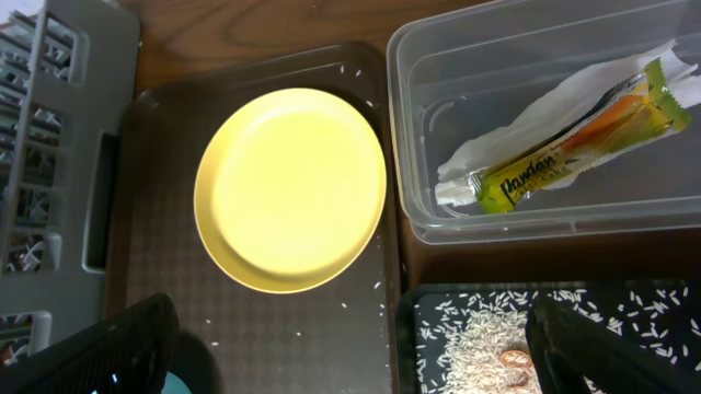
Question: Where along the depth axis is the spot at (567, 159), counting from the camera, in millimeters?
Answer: approx. 235 millimeters

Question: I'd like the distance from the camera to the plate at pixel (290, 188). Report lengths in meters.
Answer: approx. 0.332 meters

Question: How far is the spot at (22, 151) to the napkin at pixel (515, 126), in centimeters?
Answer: approx. 41.3 centimeters

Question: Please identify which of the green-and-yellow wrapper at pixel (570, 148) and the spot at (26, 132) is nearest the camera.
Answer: the green-and-yellow wrapper at pixel (570, 148)

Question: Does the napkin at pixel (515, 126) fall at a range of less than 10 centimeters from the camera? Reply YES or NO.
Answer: NO

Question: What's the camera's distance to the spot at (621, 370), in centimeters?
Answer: approx. 6.3 centimeters

